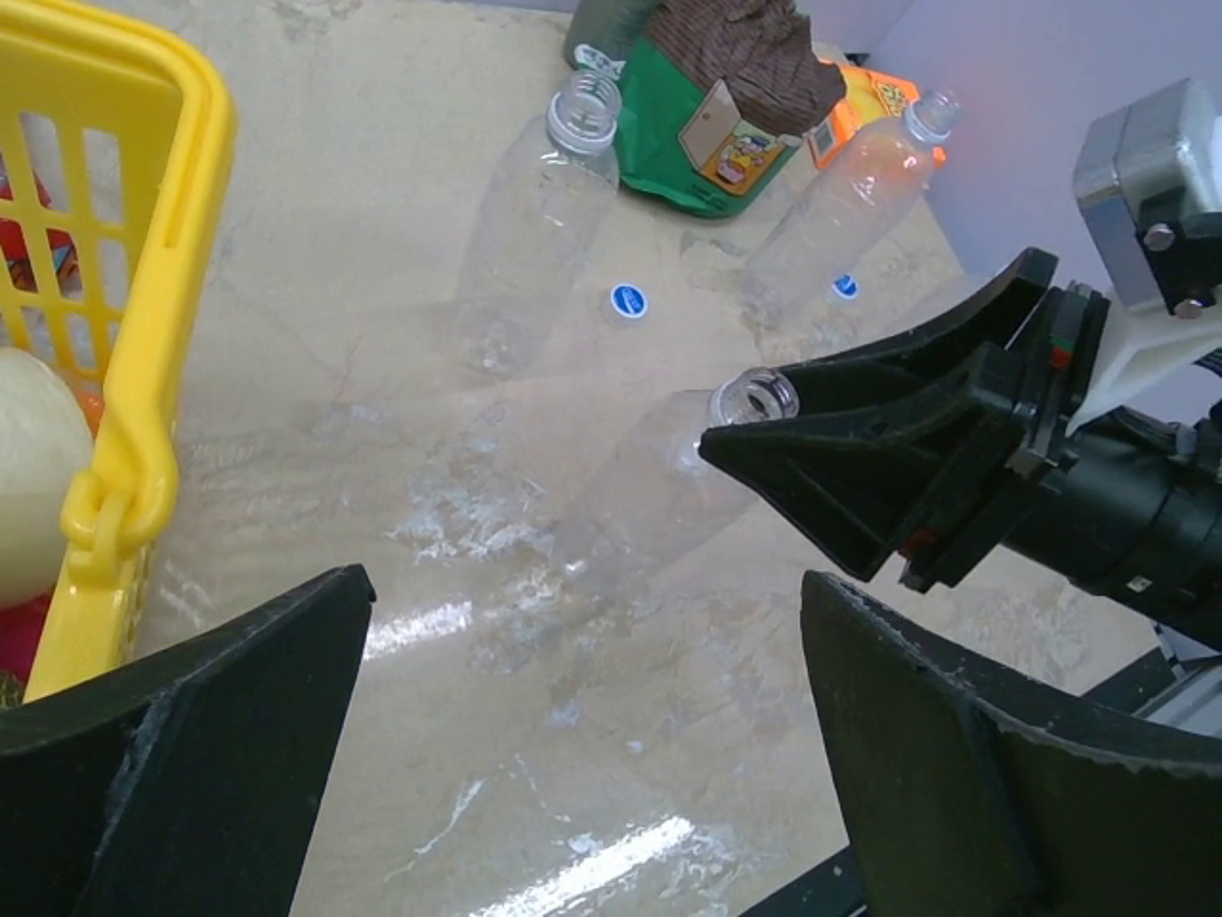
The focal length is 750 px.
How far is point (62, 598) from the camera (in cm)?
15.7
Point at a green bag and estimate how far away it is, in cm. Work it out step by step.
Location: (722, 85)
Edge pixels: (643, 36), (787, 159)
Size in pixels = √((787 − 643)² + (159 − 36)²) = 189 px
Physical size ≈ 14.0 cm
Distance from the camera = focal length × physical size ÷ size in pixels = 750 × 14.0 ÷ 189 = 55.6 cm
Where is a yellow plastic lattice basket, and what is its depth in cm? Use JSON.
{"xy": [96, 75], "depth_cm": 21.0}
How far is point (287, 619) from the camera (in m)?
0.11
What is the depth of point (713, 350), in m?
0.58
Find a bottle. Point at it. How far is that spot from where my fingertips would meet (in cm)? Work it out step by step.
Where the fingertips would meet: pixel (582, 587), depth ≈ 14.8 cm
Bottle: pixel (548, 195), depth ≈ 35.3 cm
Forward = object depth − fingertip depth = 35.3 − 14.8 = 20.5 cm
Right of the fingertips ≈ -2.7 cm
Down from the fingertips ≈ -15.2 cm
Straight-line distance = √(forward² + right² + down²) = √(20.5² + (-2.7)² + (-15.2)²) = 25.7 cm
